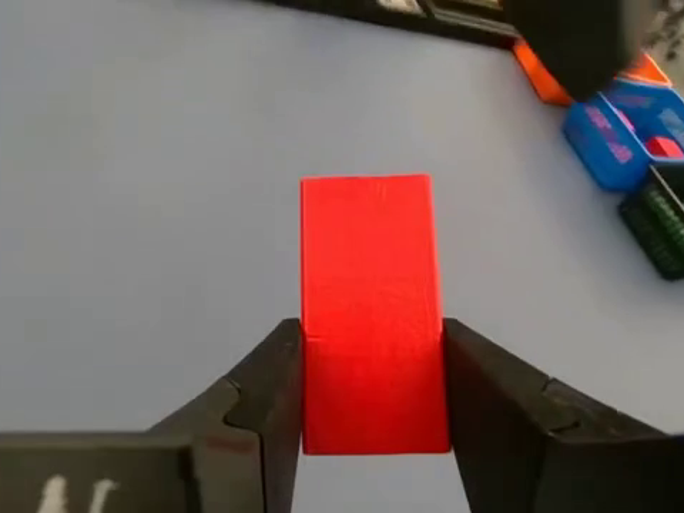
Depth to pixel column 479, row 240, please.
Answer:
36.3 centimeters
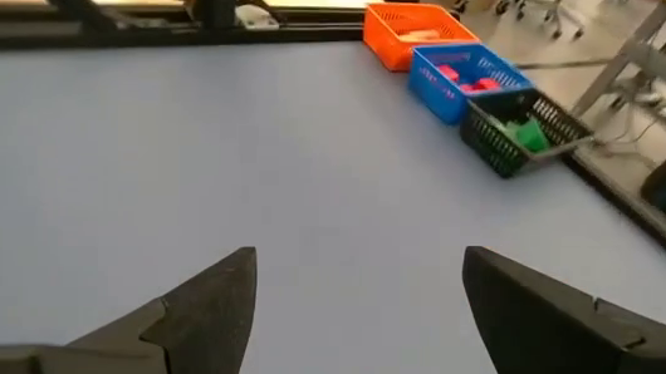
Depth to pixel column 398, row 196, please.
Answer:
42.3 centimeters
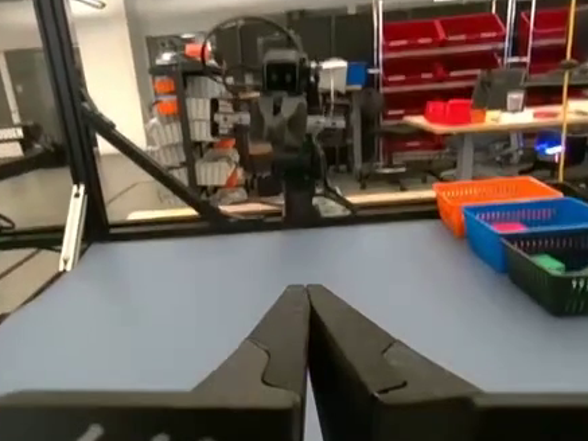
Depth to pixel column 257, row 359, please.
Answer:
6.6 centimeters
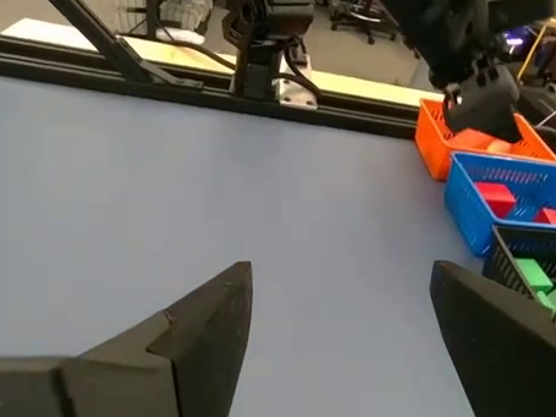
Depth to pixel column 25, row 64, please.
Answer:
47.6 centimeters
